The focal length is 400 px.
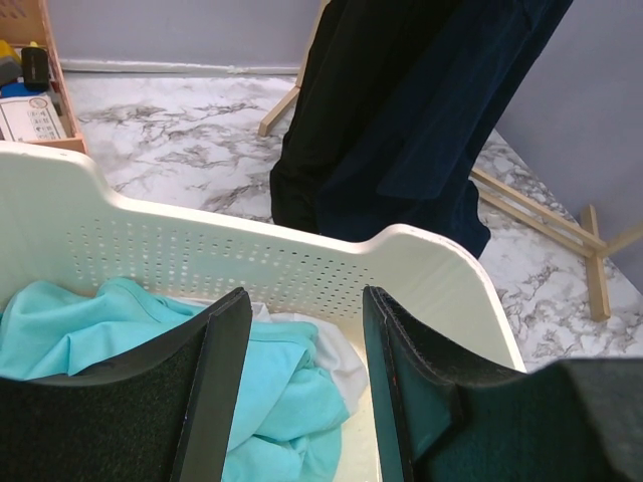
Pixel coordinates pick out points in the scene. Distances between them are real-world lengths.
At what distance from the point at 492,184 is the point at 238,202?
0.421 meters

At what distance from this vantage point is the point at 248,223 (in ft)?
0.964

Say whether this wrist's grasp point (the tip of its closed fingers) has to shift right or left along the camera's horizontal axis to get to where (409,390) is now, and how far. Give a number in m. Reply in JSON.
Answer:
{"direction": "right", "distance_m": 0.023}

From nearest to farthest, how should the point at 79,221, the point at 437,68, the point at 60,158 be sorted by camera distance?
the point at 60,158 → the point at 79,221 → the point at 437,68

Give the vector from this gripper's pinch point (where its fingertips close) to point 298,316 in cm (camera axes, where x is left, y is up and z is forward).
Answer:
(1.9, -5.1, 23.7)

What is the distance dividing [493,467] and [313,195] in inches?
19.77

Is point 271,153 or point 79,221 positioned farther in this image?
point 271,153

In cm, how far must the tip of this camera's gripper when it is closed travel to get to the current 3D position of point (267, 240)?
15.7

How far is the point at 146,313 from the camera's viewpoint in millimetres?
322

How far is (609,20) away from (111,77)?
0.834m

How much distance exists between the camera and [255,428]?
279 mm

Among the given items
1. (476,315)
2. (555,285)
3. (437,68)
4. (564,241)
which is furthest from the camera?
(564,241)

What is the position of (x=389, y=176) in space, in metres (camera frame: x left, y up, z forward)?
(-0.064, 0.069, 0.391)

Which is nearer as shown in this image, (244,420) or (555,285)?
(244,420)

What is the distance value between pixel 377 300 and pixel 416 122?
0.286 m

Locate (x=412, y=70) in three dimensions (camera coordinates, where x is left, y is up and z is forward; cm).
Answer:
(-7.8, 15.7, 35.1)

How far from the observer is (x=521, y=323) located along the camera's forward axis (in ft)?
1.823

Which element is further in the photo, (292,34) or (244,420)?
(292,34)

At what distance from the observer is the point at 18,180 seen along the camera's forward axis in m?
0.233

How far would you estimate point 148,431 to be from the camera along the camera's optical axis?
6.2cm

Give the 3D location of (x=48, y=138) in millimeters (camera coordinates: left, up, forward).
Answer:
(298, 116, 419)

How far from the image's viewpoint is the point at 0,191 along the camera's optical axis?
234 millimetres

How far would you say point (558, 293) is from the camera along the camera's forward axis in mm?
620

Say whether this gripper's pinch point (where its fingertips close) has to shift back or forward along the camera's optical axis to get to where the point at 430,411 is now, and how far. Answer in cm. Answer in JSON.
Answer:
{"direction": "back", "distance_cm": 9.0}

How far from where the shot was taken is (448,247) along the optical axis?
30.0 centimetres

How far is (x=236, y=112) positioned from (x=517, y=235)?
506 mm
